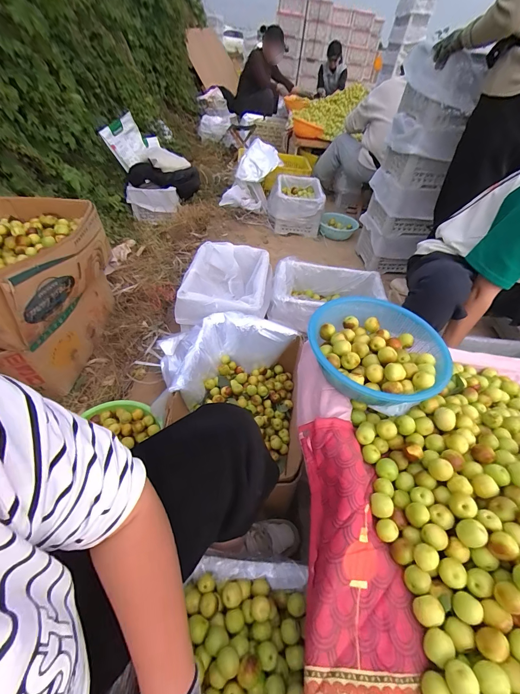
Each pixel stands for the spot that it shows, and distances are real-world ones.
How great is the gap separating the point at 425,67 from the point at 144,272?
1.474 meters

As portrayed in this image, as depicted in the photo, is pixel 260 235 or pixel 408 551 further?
pixel 260 235

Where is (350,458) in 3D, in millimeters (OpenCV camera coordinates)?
(150, 184, 524)

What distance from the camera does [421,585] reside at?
42.6 cm

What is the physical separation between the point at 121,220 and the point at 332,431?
2207 millimetres

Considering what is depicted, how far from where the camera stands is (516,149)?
110.8cm

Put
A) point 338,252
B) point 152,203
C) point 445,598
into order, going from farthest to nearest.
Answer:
point 152,203 → point 338,252 → point 445,598

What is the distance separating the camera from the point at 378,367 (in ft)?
1.922

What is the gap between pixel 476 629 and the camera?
1.285ft

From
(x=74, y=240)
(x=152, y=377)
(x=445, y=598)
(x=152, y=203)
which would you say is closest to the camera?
(x=445, y=598)

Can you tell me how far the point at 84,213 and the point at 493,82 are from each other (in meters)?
1.443

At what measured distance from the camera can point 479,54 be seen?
108.4 centimetres

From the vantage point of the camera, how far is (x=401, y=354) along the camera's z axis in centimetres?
63.0

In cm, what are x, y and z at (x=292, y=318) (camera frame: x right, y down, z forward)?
(12.3, -10.6, 118.7)

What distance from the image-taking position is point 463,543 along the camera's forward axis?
445mm

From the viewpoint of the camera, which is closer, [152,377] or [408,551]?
[408,551]

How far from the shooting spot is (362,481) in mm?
504

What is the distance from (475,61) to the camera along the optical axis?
1.110m

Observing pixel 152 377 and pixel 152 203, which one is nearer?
pixel 152 377

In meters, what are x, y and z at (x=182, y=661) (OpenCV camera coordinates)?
(-0.081, 0.330, 0.334)

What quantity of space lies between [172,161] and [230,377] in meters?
1.832

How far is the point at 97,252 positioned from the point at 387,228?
137.4cm

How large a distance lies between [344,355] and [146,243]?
1.628 metres
